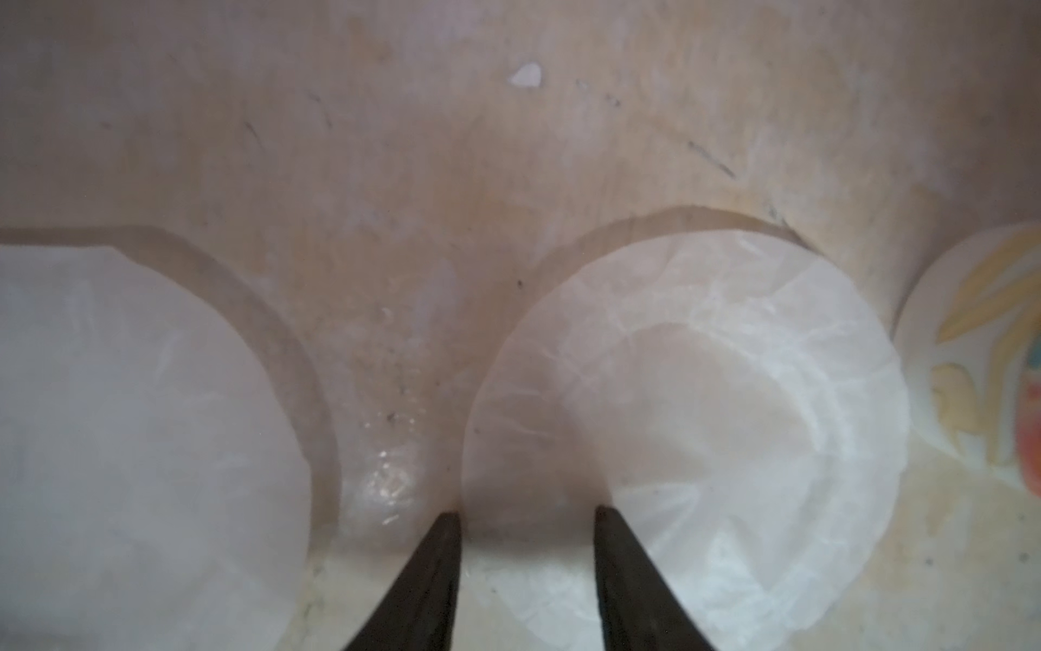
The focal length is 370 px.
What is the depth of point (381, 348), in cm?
9.0
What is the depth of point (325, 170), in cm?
8.4
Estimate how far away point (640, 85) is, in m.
0.085
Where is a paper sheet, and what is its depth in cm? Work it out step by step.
Pixel: (695, 391)
Opposite edges: (465, 441), (905, 441)
Size in the image = 905 - 465 = 440 px
True size ≈ 12.1 cm
Distance = focal length * true size / size in the image = 370 * 12.1 / 440 = 10.2 cm
